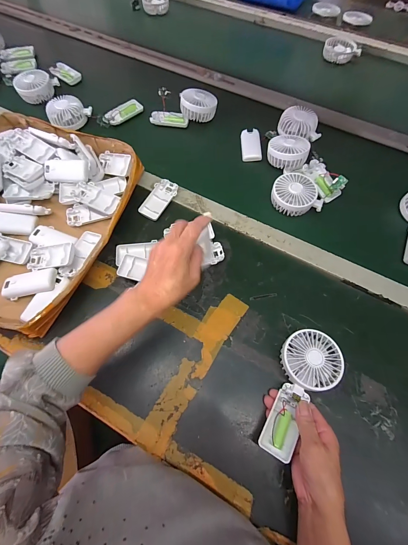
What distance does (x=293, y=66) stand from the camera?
941mm

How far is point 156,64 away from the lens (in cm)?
73.6

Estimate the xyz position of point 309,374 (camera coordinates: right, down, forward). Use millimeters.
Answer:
(155, 149, 384)

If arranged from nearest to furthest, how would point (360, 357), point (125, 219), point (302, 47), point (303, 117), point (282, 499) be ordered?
point (282, 499) → point (360, 357) → point (125, 219) → point (303, 117) → point (302, 47)

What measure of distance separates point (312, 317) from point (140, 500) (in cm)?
35.7

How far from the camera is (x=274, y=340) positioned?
1.446 feet

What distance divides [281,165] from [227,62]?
0.70 m

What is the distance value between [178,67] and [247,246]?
571mm

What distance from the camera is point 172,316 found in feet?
1.51

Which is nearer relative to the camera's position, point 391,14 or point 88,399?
point 88,399

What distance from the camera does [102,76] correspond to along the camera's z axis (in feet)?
2.44

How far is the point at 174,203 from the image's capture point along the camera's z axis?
0.55 meters

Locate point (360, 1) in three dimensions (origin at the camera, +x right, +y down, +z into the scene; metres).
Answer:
(0.564, -0.976, 0.947)

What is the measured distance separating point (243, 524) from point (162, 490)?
0.11 meters

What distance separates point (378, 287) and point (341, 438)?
0.26 m

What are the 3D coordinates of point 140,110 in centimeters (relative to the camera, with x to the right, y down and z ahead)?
(-16.0, -41.1, 66.6)

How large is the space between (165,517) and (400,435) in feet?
1.16

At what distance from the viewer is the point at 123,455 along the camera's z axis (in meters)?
0.39

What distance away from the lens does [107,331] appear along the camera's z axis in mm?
312

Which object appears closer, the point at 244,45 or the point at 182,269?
the point at 182,269

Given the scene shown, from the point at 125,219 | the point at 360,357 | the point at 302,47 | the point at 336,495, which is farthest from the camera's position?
the point at 302,47

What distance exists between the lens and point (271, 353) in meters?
0.43

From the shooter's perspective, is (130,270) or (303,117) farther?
(303,117)
